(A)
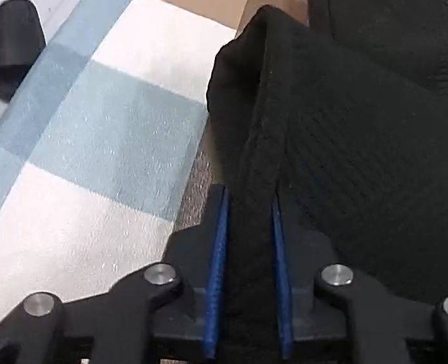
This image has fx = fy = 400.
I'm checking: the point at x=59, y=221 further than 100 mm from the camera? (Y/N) Y.
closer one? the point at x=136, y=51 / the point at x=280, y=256 The point at x=280, y=256.
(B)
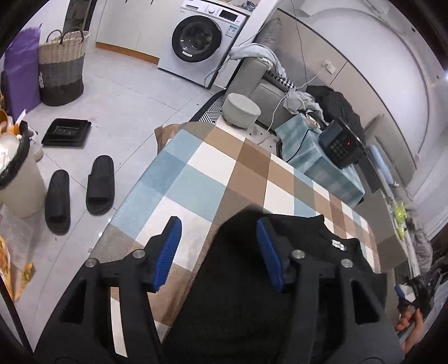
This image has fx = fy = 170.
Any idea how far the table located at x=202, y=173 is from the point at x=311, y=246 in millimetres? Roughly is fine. Approximately 212 mm.
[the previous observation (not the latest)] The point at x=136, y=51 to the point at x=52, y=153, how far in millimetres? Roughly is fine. Approximately 74 mm.
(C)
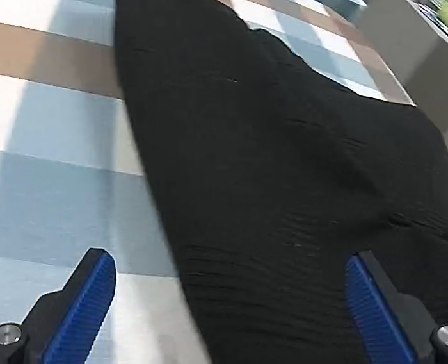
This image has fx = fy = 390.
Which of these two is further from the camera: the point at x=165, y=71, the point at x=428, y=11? The point at x=428, y=11.
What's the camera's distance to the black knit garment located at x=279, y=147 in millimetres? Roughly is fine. Approximately 276 mm.
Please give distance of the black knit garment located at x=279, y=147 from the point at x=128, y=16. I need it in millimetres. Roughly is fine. Approximately 164 mm.
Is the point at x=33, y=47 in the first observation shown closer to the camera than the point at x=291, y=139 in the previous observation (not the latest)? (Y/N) Y.
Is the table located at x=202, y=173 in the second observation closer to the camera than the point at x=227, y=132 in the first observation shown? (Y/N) N.
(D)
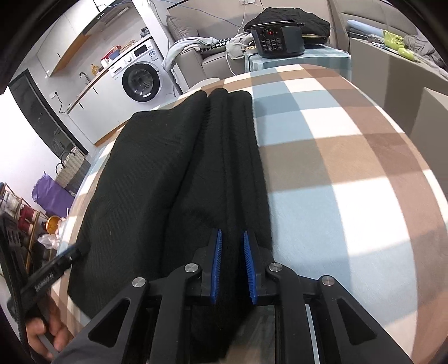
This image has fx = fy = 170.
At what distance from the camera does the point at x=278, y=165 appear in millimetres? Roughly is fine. Approximately 154 mm.
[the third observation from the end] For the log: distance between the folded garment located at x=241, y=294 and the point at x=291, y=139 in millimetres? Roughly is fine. Approximately 1183 mm.
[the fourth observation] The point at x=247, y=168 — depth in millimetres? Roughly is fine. Approximately 155 mm.
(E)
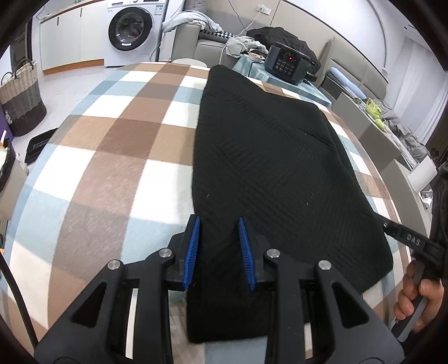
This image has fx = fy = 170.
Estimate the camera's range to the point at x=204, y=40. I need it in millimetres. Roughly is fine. Approximately 1206 mm.
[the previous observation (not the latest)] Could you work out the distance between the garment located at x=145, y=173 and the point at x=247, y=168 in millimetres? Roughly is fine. Approximately 121 mm.
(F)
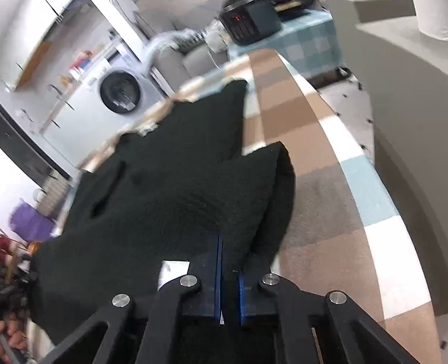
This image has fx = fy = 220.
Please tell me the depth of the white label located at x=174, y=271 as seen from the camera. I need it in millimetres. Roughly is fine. Approximately 161 mm.
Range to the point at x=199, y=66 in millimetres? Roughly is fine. Approximately 1531 mm.
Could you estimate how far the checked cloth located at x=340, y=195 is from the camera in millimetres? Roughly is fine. Approximately 140 mm.
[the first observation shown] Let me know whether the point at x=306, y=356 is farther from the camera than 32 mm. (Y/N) Y.
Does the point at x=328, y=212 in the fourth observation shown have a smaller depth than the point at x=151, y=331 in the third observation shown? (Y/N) Y.
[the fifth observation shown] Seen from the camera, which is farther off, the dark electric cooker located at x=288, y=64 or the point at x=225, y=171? The dark electric cooker located at x=288, y=64.
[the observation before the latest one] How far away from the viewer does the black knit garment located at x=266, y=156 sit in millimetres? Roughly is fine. Approximately 188 mm.
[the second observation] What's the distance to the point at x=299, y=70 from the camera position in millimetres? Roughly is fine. Approximately 1506 mm.
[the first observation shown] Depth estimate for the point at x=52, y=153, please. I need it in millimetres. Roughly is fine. Approximately 156 mm.
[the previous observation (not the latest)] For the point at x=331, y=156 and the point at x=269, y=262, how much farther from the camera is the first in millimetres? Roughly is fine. Approximately 149 mm.
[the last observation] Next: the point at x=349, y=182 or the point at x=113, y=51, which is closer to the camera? The point at x=349, y=182.
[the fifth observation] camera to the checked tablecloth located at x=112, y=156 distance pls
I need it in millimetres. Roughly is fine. Approximately 153 mm.
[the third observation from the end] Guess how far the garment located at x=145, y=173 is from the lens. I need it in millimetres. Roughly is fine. Approximately 187 mm.
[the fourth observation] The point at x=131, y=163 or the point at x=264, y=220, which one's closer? The point at x=264, y=220.
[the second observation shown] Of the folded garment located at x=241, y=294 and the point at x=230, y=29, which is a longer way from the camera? The point at x=230, y=29.
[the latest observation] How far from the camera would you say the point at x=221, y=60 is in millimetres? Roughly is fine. Approximately 1473 mm.
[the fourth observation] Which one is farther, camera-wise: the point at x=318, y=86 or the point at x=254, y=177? The point at x=318, y=86.
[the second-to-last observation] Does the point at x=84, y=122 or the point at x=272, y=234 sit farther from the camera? The point at x=84, y=122.
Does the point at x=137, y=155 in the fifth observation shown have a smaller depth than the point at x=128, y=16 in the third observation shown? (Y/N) Y.
